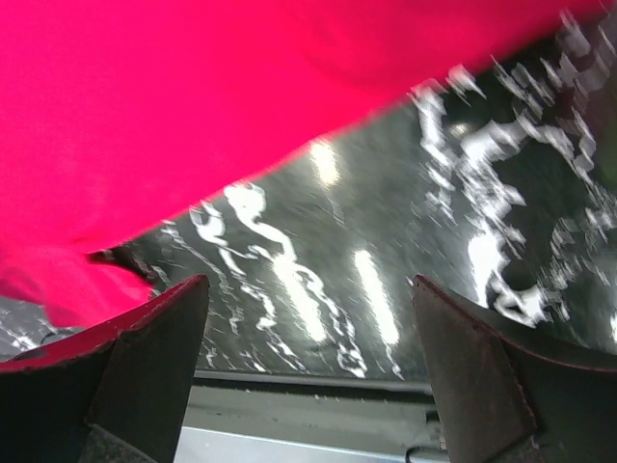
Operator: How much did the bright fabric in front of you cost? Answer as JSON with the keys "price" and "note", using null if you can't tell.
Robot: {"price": null, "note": "The price can't be told from the photo."}
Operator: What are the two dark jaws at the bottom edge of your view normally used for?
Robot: Gripping and holding objects
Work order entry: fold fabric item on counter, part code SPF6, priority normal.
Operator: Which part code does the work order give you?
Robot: SPF6
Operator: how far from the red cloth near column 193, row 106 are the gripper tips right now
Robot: 0.120 m
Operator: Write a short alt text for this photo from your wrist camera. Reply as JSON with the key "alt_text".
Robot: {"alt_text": "Bright red fabric spread over a glossy dark surface with white marble-like veins, with two dark gripper fingers at the bottom."}
